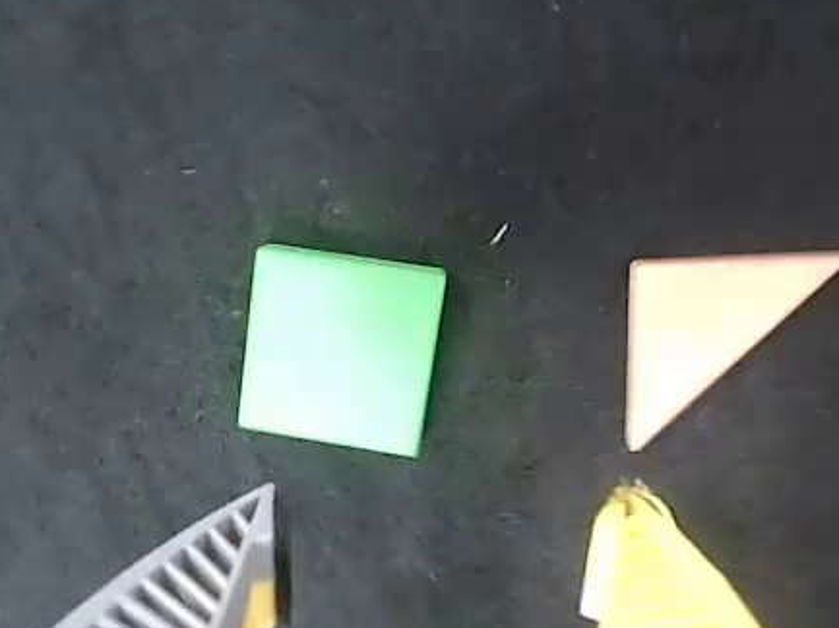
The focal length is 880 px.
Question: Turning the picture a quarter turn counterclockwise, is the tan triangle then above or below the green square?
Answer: above

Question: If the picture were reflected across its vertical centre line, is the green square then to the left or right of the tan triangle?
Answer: right

